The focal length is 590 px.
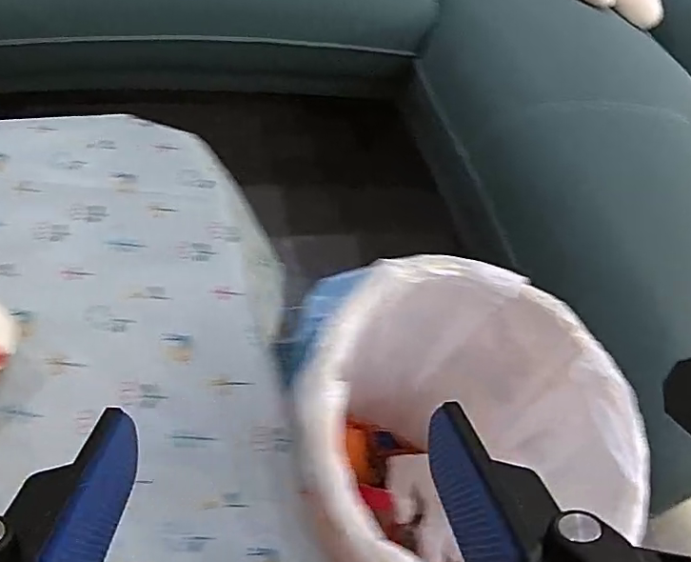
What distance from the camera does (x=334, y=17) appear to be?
800mm

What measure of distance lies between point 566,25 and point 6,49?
89.6 cm

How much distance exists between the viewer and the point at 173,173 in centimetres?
41.7

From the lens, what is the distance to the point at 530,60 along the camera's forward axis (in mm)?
800

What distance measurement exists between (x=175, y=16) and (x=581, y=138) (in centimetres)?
56.4

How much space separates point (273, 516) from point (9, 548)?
0.25 metres

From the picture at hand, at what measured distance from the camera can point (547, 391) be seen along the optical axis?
17.85 inches

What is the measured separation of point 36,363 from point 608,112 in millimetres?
787

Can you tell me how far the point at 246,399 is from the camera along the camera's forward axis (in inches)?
13.31

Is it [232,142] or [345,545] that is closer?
[345,545]

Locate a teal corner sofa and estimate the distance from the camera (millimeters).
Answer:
(183, 4), 702 millimeters

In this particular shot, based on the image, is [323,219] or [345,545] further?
[323,219]

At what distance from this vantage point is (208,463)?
30.9cm

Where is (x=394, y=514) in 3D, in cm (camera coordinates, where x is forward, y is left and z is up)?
(49.9, -4.8, -21.0)

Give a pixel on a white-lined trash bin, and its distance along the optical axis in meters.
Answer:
[544, 366], 0.451 meters

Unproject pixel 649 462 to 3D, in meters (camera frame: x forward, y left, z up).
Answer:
(0.539, -0.325, -0.191)

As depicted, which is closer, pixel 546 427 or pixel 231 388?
pixel 231 388

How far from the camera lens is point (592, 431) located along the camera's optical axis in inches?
16.03

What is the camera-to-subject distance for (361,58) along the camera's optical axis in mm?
864
